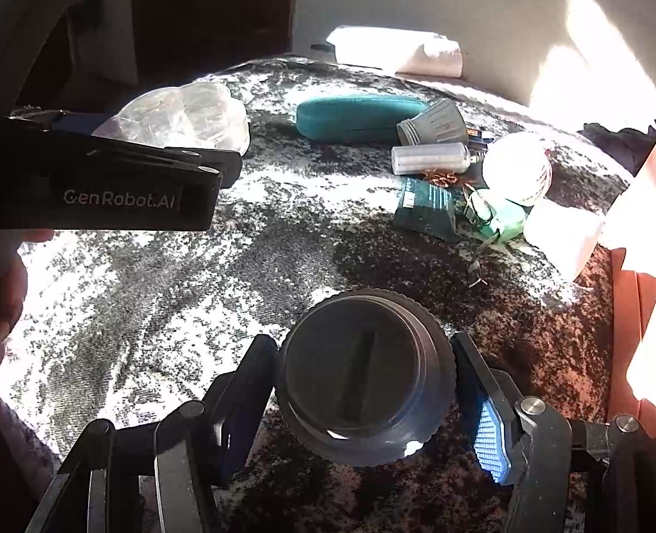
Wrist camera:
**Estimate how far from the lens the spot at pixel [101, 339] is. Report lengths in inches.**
6.9 inches.

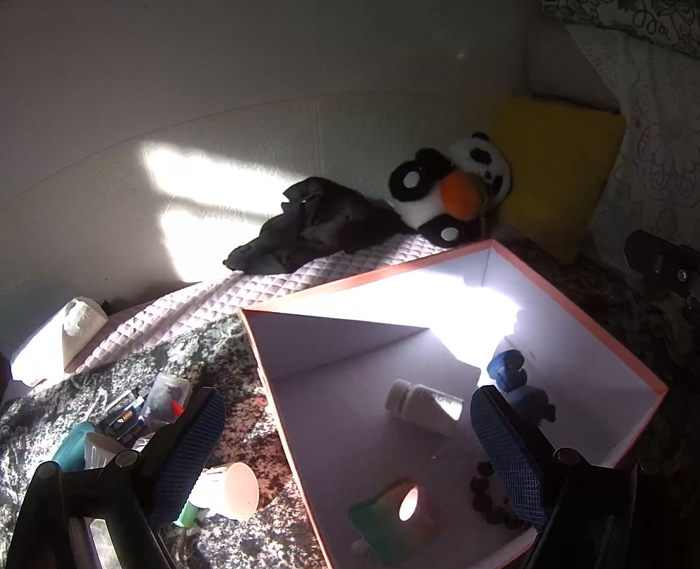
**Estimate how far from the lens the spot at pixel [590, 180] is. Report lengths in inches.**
18.9 inches.

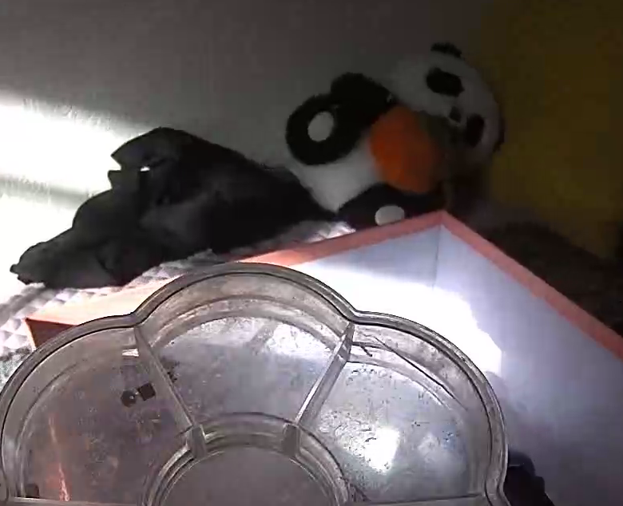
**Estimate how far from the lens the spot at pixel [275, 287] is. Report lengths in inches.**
4.1 inches.

